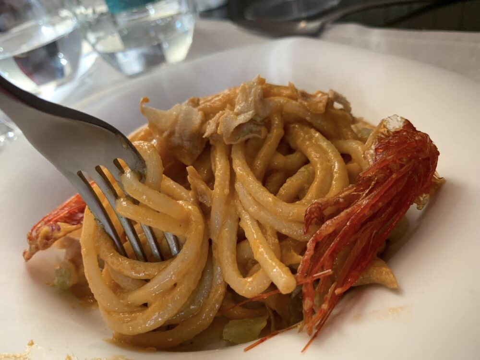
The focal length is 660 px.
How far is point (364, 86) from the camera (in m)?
0.303
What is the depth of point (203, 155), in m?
0.270
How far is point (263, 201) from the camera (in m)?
0.239
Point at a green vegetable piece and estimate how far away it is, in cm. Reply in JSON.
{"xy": [244, 330], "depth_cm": 24.2}
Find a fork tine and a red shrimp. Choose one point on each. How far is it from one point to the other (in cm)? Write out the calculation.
Fork tine: at (123, 220), depth ≈ 24.0 cm
Red shrimp: at (365, 215), depth ≈ 21.5 cm
Offset in the image plane ≈ 8.3 cm
Depth offset = 24.0 − 21.5 = 2.5 cm
Straight-line distance = √(offset in the image plane² + depth offset²) = √(8.3² + 2.5²) = 8.7 cm
